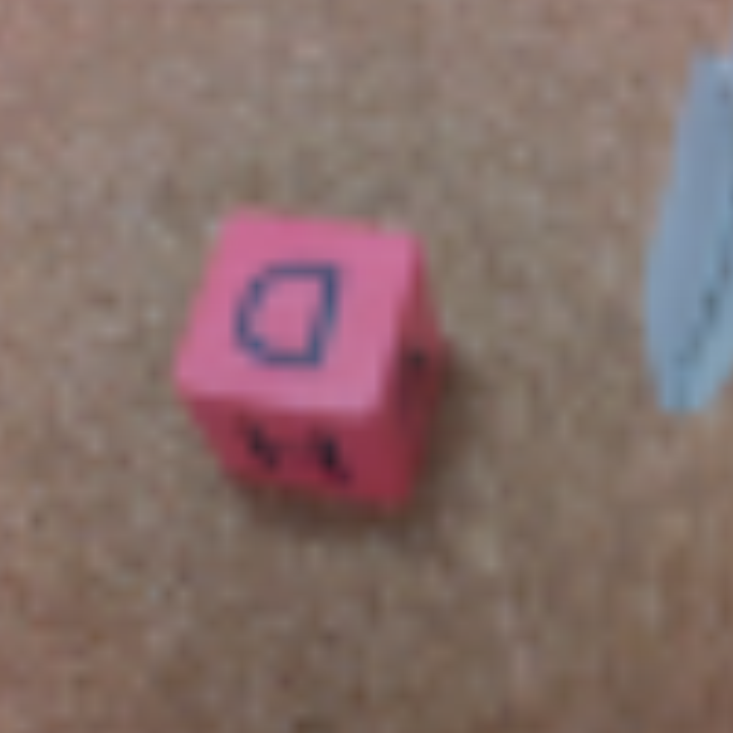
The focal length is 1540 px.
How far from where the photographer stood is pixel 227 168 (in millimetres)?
309

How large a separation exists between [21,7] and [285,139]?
72 millimetres

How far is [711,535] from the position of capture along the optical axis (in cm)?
26.1

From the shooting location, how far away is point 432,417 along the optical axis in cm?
27.8

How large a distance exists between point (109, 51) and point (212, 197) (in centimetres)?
4.6

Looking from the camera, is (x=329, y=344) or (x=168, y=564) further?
(x=168, y=564)

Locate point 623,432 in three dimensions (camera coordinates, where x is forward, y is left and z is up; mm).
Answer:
(272, -45, -12)

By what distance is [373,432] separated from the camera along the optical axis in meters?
0.246

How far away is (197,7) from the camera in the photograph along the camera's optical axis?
0.329m

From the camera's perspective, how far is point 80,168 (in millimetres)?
314

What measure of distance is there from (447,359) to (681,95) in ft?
0.238

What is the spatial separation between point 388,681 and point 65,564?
6.2 centimetres

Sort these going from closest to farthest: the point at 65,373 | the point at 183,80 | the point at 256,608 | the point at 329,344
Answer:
the point at 329,344 → the point at 256,608 → the point at 65,373 → the point at 183,80

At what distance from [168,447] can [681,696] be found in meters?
0.100

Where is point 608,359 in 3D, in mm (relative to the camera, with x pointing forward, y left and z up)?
(278, -44, 1)

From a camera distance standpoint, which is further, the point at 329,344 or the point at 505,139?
the point at 505,139

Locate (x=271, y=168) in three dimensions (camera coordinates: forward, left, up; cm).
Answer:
(30.8, 1.9, 4.0)

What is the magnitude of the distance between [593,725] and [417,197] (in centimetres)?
10.7

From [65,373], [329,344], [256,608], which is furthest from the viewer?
[65,373]

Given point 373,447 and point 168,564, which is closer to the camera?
point 373,447

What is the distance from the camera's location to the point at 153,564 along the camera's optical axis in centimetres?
27.3

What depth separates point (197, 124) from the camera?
315mm

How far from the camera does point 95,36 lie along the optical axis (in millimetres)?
330
